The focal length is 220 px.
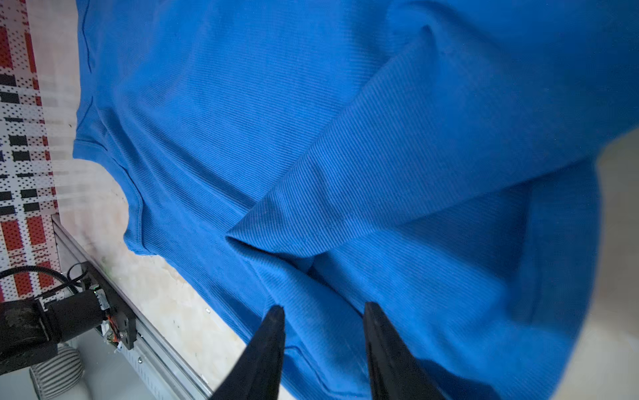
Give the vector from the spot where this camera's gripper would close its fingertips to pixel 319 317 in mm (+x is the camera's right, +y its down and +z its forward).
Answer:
(-1, 20, 44)

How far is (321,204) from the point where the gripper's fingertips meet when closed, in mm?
58

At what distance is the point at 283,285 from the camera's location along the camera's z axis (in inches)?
5.63

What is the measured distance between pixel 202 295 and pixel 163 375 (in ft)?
0.695

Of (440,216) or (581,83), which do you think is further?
(440,216)

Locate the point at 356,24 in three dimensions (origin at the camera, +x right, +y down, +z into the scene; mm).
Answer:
(17, -79, 111)

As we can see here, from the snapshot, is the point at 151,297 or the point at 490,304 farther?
the point at 151,297

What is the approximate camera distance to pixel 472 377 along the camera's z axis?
0.388 ft

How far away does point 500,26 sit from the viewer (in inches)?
3.49

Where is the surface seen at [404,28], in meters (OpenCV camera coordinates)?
(0.038, -0.073, 0.104)

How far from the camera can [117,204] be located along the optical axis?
0.329m

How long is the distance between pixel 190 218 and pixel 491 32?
0.251 metres

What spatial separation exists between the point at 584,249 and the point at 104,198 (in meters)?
0.521

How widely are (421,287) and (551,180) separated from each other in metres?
0.072

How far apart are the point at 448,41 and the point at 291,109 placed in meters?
0.087

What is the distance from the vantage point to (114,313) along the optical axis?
0.382m

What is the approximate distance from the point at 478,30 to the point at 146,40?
0.859 feet

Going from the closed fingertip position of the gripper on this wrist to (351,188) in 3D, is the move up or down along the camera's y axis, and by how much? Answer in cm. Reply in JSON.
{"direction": "up", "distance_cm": 5.4}

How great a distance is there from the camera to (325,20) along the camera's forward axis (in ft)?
0.394

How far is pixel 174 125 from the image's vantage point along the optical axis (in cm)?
20.8

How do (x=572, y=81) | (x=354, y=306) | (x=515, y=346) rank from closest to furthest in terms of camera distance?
(x=572, y=81), (x=515, y=346), (x=354, y=306)

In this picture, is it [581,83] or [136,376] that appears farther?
[136,376]

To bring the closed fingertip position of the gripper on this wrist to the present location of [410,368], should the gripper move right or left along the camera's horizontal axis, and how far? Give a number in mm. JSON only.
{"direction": "right", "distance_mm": 25}

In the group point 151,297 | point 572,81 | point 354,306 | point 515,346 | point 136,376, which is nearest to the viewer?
point 572,81

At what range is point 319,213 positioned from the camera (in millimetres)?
130

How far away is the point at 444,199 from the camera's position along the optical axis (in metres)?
0.108

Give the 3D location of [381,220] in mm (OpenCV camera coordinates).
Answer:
(32, 13, 121)
